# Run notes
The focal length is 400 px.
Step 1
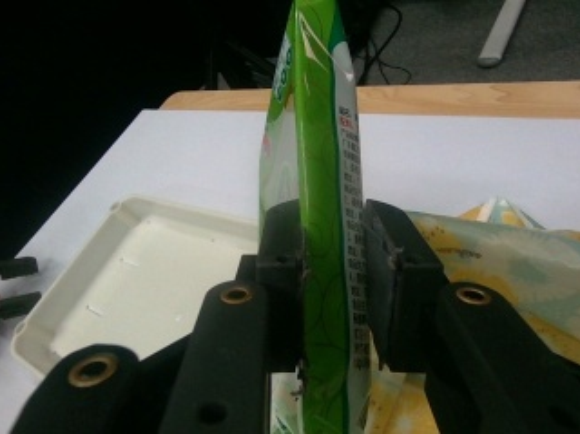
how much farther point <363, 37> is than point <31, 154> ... 705 mm
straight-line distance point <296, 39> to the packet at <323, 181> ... 33 mm
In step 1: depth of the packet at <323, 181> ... 88 mm
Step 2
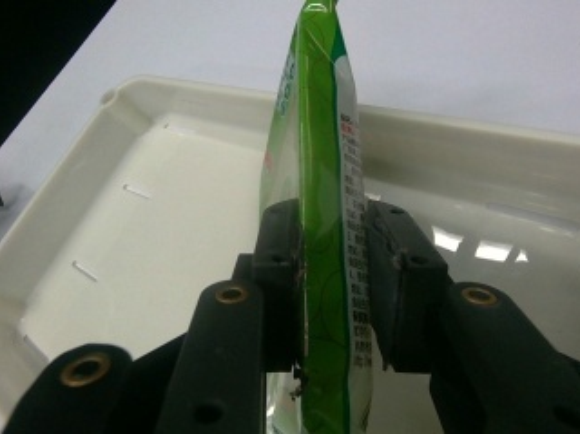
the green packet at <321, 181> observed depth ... 88 mm
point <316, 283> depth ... 85 mm
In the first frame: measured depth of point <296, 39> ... 89 mm
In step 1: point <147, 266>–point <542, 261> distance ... 390 mm
